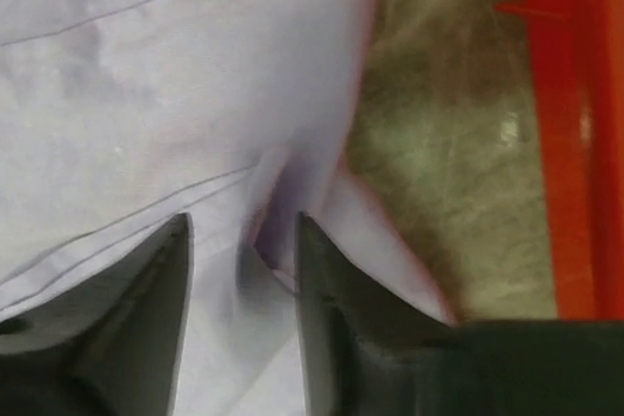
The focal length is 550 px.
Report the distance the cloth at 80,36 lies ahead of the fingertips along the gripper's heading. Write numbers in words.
Seven centimetres.
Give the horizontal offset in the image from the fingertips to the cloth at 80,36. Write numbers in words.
Left by six centimetres.
